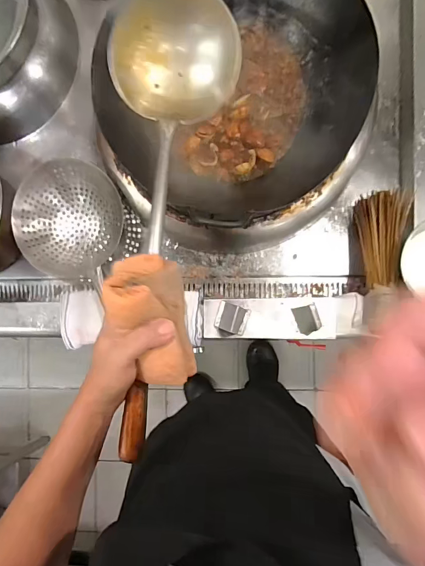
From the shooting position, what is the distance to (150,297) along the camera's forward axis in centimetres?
32.0

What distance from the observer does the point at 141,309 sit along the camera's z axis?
32.1 centimetres

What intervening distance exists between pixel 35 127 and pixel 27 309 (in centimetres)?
42.6

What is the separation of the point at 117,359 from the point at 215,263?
1.612ft

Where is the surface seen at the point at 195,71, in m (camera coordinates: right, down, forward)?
(-0.024, -0.239, 0.457)

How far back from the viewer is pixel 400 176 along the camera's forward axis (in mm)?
819

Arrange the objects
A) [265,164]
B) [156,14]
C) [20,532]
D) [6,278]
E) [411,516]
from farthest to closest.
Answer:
1. [6,278]
2. [265,164]
3. [156,14]
4. [20,532]
5. [411,516]

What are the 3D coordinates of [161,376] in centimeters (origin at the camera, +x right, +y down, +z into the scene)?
(-5.0, 9.2, 33.9)

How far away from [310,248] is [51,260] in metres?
0.857

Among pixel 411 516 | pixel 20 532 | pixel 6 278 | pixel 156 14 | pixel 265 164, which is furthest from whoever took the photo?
pixel 6 278

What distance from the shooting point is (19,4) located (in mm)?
743

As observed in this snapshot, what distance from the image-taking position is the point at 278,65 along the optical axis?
2.337ft

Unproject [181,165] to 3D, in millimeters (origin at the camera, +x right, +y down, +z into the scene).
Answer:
(-60, -200, 670)

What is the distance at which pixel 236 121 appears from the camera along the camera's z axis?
0.694m

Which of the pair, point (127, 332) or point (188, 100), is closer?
point (127, 332)

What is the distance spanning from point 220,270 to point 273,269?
118mm

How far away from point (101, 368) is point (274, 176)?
1.479 ft

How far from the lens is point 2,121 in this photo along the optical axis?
802 mm

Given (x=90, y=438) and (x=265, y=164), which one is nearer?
(x=90, y=438)

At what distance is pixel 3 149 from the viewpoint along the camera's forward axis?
0.838m

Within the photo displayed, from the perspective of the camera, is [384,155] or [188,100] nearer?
[188,100]

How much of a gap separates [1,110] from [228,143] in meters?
0.501

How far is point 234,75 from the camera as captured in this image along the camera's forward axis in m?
0.456
